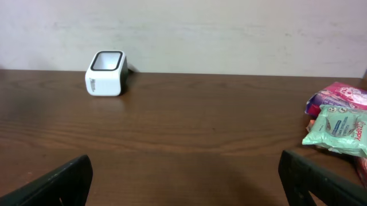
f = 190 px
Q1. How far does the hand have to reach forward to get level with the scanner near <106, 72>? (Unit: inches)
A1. 14.9

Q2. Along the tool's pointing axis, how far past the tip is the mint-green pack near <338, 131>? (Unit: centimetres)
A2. 18.7

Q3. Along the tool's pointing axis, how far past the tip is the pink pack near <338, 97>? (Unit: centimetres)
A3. 28.7

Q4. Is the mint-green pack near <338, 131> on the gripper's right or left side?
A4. right

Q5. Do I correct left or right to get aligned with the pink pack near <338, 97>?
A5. right

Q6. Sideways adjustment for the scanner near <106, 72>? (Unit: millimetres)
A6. left 190

